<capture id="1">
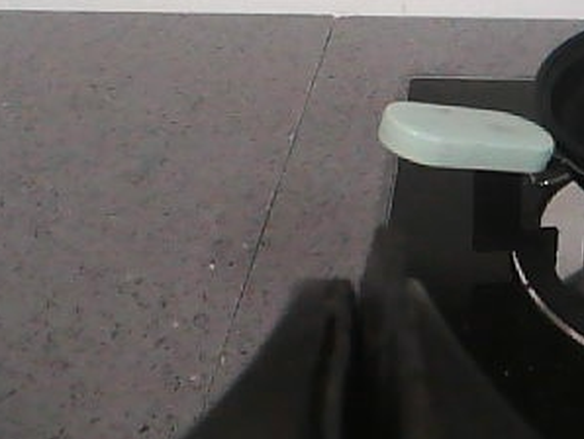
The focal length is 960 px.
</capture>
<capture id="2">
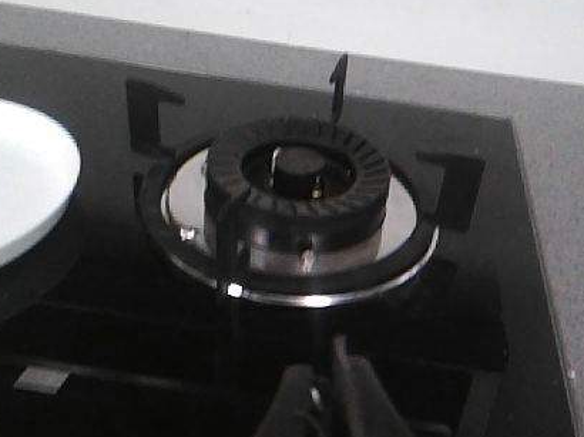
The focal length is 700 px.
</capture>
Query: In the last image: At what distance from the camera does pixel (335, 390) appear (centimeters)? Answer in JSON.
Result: {"result_cm": 10.1}
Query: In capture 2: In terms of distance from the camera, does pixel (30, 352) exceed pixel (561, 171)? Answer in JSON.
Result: {"result": false}
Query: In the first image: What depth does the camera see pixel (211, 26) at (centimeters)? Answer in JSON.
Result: {"result_cm": 68.4}
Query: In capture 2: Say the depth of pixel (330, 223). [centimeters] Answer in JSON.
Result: {"result_cm": 37.8}
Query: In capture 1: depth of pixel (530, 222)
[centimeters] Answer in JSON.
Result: {"result_cm": 41.3}
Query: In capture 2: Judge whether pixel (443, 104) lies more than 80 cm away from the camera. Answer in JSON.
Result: {"result": false}
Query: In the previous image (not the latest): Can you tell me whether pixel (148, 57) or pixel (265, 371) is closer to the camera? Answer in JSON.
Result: {"result": "pixel (265, 371)"}
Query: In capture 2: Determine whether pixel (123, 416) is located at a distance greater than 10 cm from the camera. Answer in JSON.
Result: {"result": true}
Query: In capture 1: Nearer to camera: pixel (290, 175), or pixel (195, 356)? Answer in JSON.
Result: {"result": "pixel (195, 356)"}
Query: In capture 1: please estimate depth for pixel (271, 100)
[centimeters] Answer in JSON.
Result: {"result_cm": 58.4}
